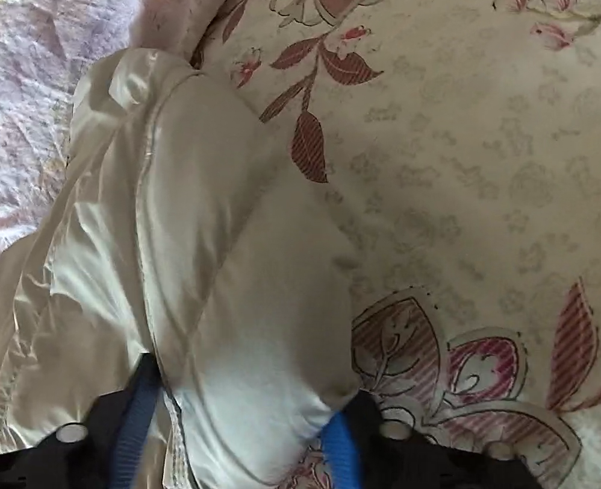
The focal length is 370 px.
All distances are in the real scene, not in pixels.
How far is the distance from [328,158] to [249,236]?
4.6 cm

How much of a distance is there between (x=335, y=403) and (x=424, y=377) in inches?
0.93

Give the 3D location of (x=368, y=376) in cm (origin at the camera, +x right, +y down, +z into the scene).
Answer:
(1.9, 3.5, 9.7)

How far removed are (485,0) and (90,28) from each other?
9.93 inches

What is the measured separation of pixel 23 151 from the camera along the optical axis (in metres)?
0.24

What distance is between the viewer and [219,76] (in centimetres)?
20.7

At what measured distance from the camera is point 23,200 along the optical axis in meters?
0.26

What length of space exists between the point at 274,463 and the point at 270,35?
197mm

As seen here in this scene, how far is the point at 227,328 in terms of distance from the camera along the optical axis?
0.09 m

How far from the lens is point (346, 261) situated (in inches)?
4.20

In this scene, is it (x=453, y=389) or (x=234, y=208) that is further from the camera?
(x=234, y=208)

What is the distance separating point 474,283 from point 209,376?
7.3 centimetres

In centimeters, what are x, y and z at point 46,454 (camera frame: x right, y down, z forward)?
(-5.3, 4.6, 5.7)

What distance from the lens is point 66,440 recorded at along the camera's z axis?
2.51 inches

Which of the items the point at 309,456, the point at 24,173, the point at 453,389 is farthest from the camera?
the point at 24,173

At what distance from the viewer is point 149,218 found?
4.13 inches

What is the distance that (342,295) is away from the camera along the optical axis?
3.97 inches

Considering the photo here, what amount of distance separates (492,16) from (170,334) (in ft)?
0.48

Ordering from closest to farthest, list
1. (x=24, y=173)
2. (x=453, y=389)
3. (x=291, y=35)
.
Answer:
(x=453, y=389), (x=291, y=35), (x=24, y=173)

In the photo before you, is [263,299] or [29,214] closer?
[263,299]

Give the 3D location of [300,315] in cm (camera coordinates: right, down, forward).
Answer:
(0.0, 1.8, 9.2)

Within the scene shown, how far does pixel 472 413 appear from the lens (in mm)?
75
